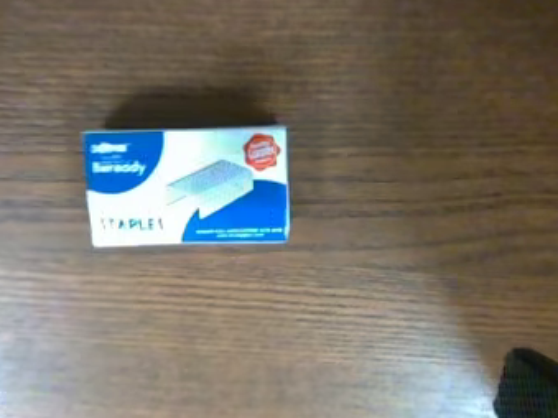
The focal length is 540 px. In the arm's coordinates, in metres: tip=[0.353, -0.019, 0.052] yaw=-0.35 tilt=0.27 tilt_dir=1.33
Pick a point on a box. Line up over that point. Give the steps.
Box: pixel (186, 186)
Spot straight below the gripper: (248, 263)
Error right in the picture ≈ -0.016 m
Error up in the picture ≈ 0.026 m
Picture right, in the arm's axes = (cos(yaw), sin(yaw)) = (cos(-0.35), sin(-0.35)) = (0.939, -0.343)
Picture up, in the arm's axes = (-sin(yaw), cos(yaw)) = (0.343, 0.939)
Move = error right · picture right + error up · picture up = -0.016 · (0.939, -0.343) + 0.026 · (0.343, 0.939) = (-0.006, 0.030) m
Goal = tip + move = (0.353, -0.019) + (-0.006, 0.030) = (0.347, 0.011) m
Distance to move = √((-0.006)² + 0.030²) = 0.031 m
Lined up before moving (within 0.02 m)? 0.031 ≥ 0.02, so no
